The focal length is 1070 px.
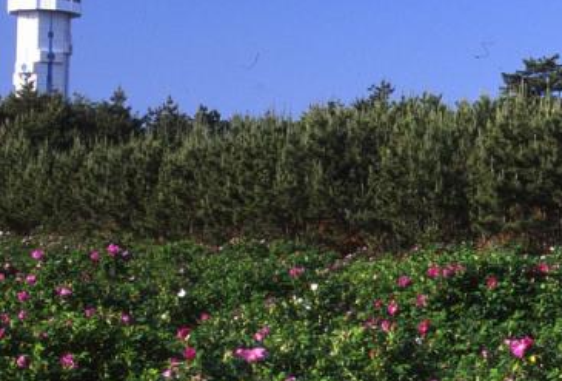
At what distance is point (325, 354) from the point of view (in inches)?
172

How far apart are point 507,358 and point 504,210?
34.5 ft

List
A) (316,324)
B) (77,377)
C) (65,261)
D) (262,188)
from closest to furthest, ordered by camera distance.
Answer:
(77,377)
(316,324)
(65,261)
(262,188)

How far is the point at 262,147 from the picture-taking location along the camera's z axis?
1867cm

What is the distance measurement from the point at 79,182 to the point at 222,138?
469 cm

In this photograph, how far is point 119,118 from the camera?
37.0m

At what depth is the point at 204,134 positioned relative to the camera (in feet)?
68.8

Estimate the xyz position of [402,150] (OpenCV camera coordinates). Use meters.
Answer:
(1.83, -0.60, 16.07)

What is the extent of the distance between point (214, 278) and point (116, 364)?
2.85m

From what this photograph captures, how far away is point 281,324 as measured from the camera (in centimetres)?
541

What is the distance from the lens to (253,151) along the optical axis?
18.8m

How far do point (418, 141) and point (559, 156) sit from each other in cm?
230

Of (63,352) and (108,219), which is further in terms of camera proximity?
(108,219)

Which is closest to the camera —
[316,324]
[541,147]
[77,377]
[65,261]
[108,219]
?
[77,377]

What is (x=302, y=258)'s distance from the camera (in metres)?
8.63

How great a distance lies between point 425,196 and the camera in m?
15.6

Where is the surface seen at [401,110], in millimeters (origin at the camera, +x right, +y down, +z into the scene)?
(2110, -1402, 18808)

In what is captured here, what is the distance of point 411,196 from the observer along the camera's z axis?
51.2ft

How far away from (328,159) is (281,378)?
13891 millimetres

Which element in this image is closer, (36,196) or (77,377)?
(77,377)

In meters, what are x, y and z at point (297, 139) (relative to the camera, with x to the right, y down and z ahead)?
(0.29, -0.86, 18.22)

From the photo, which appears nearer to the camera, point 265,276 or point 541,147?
point 265,276

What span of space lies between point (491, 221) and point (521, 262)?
8.27 m
